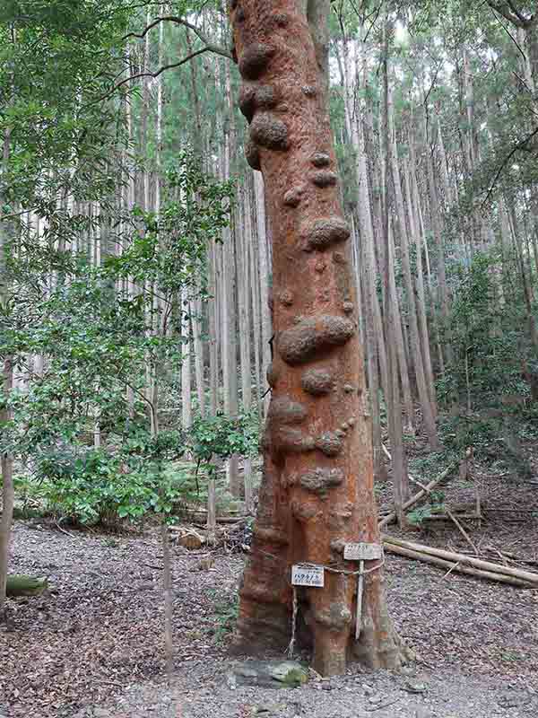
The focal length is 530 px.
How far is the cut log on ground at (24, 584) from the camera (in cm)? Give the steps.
Edge pixels: (6, 586), (47, 586)
Real span: about 37.7 cm
Span in the image = 47 - 6 = 41 px
Depth = focal length * real span / span in the image = 530 * 37.7 / 41 = 487.3 cm
